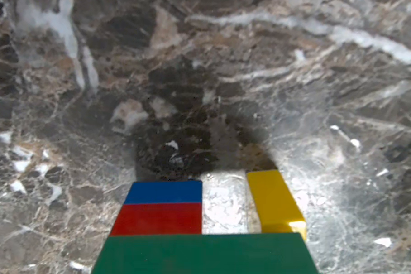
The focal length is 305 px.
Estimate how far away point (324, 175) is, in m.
0.141
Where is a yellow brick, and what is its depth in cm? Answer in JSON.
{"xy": [271, 196], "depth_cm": 12.1}
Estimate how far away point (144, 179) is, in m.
0.143
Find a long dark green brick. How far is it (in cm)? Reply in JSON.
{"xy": [204, 262], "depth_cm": 8.6}
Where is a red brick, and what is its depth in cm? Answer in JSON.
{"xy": [157, 218], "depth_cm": 10.9}
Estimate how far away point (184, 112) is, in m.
0.132
